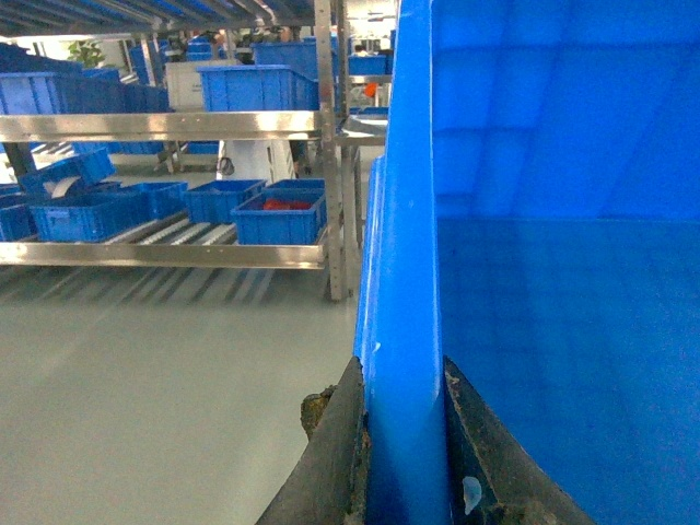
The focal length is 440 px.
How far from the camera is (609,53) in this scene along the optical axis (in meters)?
0.216

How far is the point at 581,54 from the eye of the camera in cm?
21.8

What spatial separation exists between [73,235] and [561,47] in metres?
2.310

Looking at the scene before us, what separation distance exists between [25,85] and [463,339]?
203.1cm

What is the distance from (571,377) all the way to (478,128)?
0.156m

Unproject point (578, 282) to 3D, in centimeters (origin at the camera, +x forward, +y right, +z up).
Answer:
(29.3, 14.4, -0.7)

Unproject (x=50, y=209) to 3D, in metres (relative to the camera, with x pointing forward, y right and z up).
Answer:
(1.995, -1.408, 0.288)

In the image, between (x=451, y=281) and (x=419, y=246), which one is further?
(x=451, y=281)

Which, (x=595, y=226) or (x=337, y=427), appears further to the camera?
(x=595, y=226)

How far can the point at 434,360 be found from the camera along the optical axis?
0.091 meters

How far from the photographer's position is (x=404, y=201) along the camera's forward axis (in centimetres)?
12.3

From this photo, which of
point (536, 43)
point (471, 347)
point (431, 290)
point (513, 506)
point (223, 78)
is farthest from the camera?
point (223, 78)

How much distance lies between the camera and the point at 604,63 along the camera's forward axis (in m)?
0.221

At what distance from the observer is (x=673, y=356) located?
0.863 feet

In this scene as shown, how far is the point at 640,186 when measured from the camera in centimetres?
29.1

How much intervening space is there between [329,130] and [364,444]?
5.707 feet

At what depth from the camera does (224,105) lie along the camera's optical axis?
1591 mm
